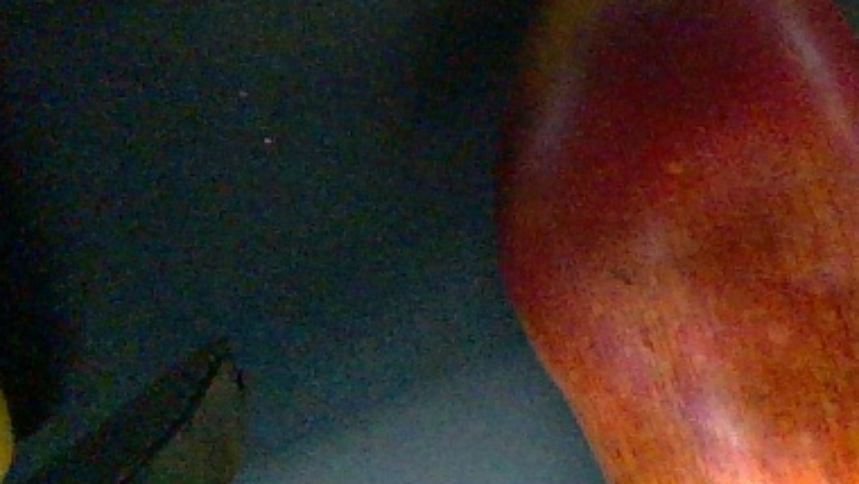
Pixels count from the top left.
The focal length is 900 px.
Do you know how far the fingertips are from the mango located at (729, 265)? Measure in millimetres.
28 mm away.
